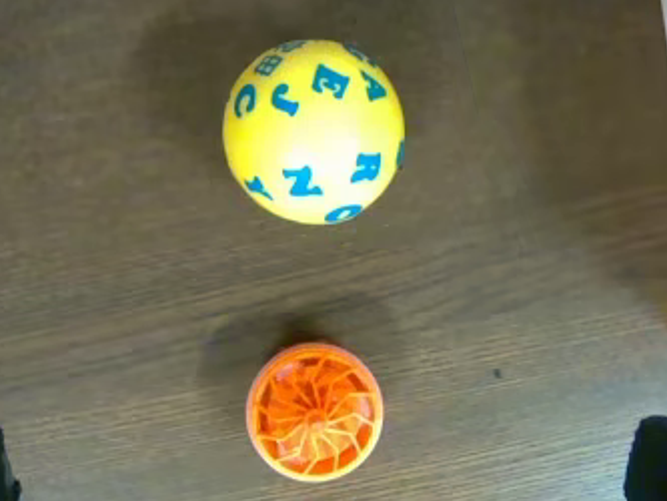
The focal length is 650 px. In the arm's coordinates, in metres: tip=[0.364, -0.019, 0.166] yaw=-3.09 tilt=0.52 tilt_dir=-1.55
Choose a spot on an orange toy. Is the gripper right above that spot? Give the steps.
Orange toy: at (313, 411)
Going straight down, the gripper lands at: (314, 341)
Gap right in the image ≈ 0.000 m
Gap up in the image ≈ -0.025 m
Image right, in the arm's axes = (cos(yaw), sin(yaw)) = (cos(-3.09), sin(-3.09)) = (-0.999, -0.052)
Image up, in the arm's axes = (-sin(yaw), cos(yaw)) = (0.052, -0.999)
Move = gap right × image right + gap up × image up = 0.000 × (-0.999, -0.052) + (-0.025) × (0.052, -0.999) = (-0.001, 0.025) m
Target = tip + move = (0.364, -0.019) + (-0.001, 0.025) = (0.363, 0.006) m
Length of the move = √((-0.001)² + 0.025²) = 0.025 m
Lined up (within 0.02 m)? 0.025 ≥ 0.02, so no
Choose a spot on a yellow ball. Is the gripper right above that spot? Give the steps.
Yellow ball: at (313, 123)
Going straight down, the gripper lands at: (314, 341)
Gap right in the image ≈ -0.002 m
Gap up in the image ≈ 0.074 m
Image right, in the arm's axes = (cos(yaw), sin(yaw)) = (cos(-3.09), sin(-3.09)) = (-0.999, -0.052)
Image up, in the arm's axes = (-sin(yaw), cos(yaw)) = (0.052, -0.999)
Move = gap right × image right + gap up × image up = -0.002 × (-0.999, -0.052) + 0.074 × (0.052, -0.999) = (0.006, -0.074) m
Target = tip + move = (0.364, -0.019) + (0.006, -0.074) = (0.370, -0.093) m
Length of the move = √(0.006² + (-0.074)²) = 0.074 m
Lined up (within 0.02 m)? 0.074 ≥ 0.02, so no
